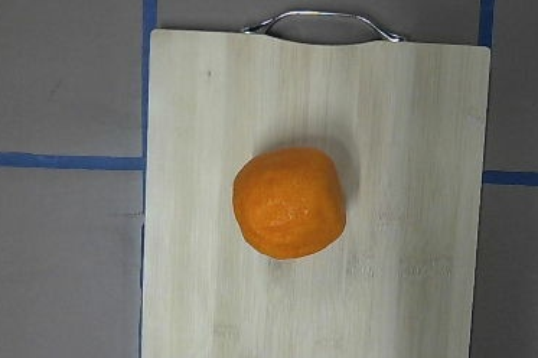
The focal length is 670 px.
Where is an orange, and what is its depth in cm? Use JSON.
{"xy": [289, 207], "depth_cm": 42.2}
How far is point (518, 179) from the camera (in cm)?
49.0
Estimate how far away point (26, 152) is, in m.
0.49
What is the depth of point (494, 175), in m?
0.49
